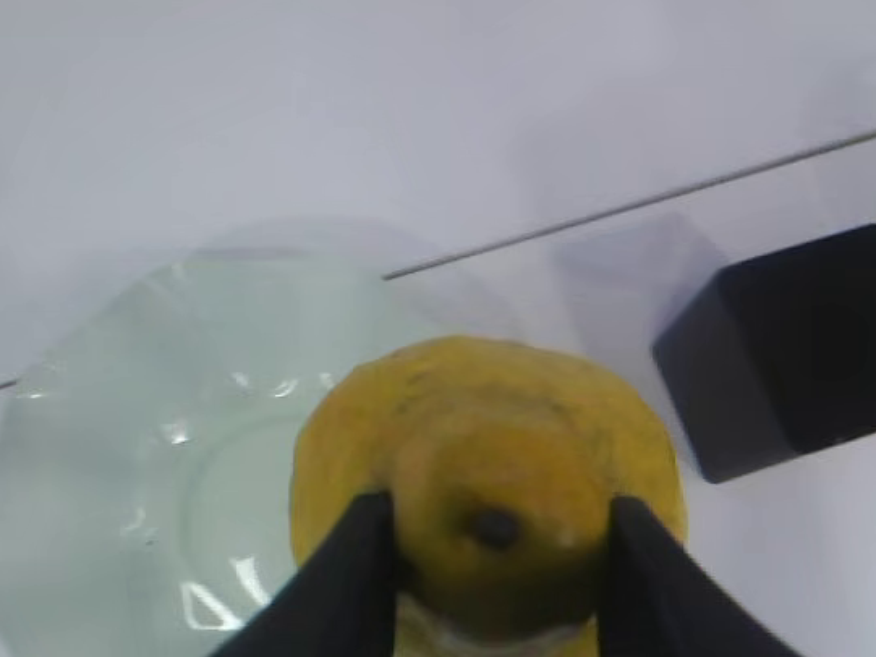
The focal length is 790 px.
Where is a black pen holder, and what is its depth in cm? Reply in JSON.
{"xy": [815, 348], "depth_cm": 29.8}
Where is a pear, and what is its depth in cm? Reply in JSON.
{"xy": [483, 486], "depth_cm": 10.4}
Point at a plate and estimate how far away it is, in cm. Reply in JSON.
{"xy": [96, 486], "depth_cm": 34.7}
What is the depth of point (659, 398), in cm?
39.4
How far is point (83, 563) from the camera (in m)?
0.332
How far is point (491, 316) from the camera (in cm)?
40.3
